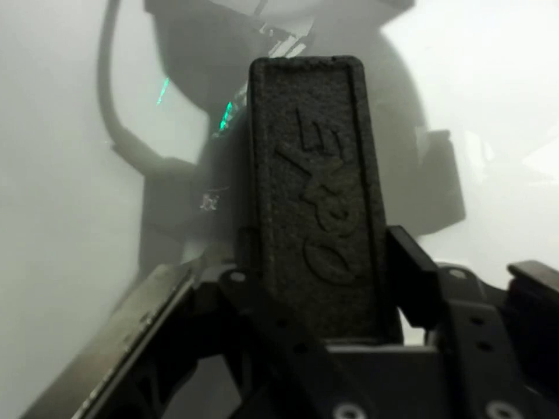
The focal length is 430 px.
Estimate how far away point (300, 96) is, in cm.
17.0
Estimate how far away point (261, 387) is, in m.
0.086
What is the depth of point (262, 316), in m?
0.097
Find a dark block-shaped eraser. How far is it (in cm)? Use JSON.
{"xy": [320, 224], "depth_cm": 15.2}
